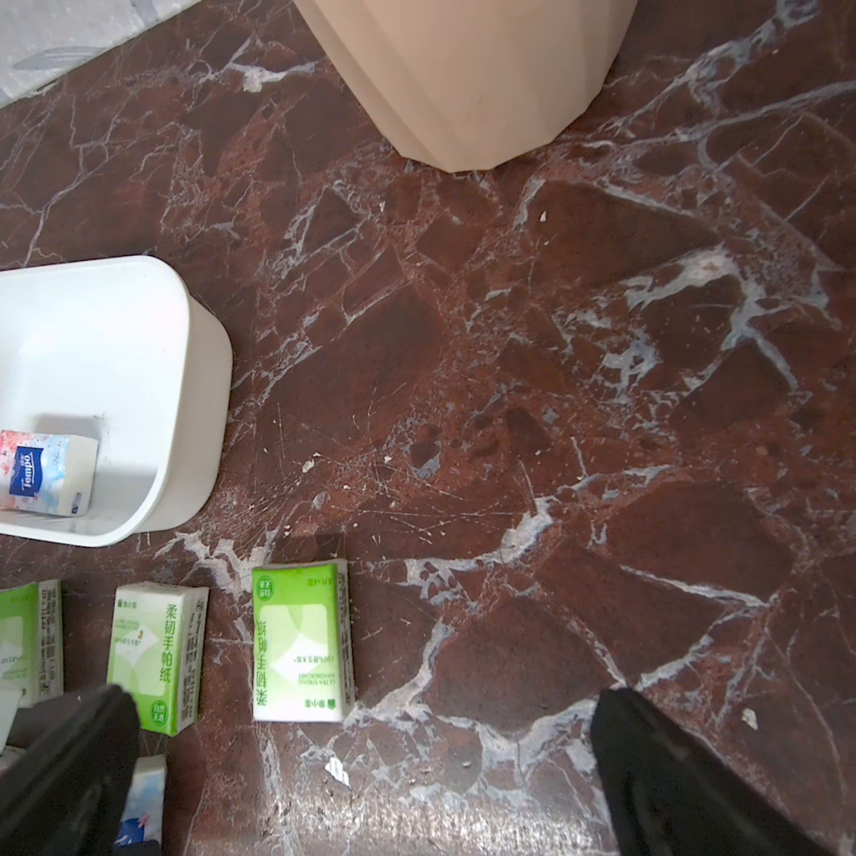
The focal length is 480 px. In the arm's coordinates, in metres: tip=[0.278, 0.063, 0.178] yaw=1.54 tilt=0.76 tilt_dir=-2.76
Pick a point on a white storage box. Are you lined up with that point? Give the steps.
White storage box: at (87, 349)
Spot straight below the gripper: (483, 605)
Offset right in the picture ≈ -0.300 m
Offset up in the picture ≈ 0.169 m
Picture right, in the arm's axes = (cos(yaw), sin(yaw)) = (cos(1.54), sin(1.54)) = (0.031, 1.000)
Picture up, in the arm's axes = (-sin(yaw), cos(yaw)) = (-1.000, 0.031)
Move = offset right · picture right + offset up · picture up = -0.300 · (0.031, 1.000) + 0.169 · (-1.000, 0.031) = (-0.178, -0.295) m
Target = tip + move = (0.278, 0.063) + (-0.178, -0.295) = (0.100, -0.232) m
Distance to move = √((-0.178)² + (-0.295)²) = 0.345 m
Lined up (within 0.02 m)? 0.345 ≥ 0.02, so no
